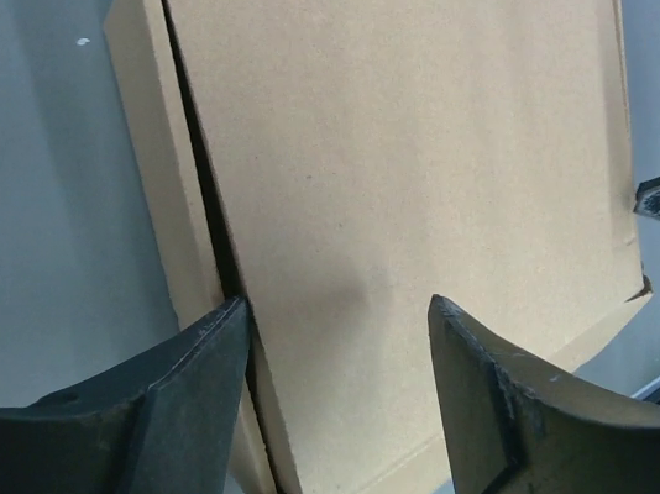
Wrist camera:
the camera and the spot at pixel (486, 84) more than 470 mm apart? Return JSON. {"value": false}
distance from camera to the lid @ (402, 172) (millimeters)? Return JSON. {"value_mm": 178}
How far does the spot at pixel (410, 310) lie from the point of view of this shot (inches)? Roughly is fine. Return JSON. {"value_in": 7}
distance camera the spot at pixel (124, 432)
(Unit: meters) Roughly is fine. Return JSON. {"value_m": 0.07}
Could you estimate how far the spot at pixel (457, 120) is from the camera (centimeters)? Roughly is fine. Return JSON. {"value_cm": 19}
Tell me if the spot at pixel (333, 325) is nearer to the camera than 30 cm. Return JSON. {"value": true}
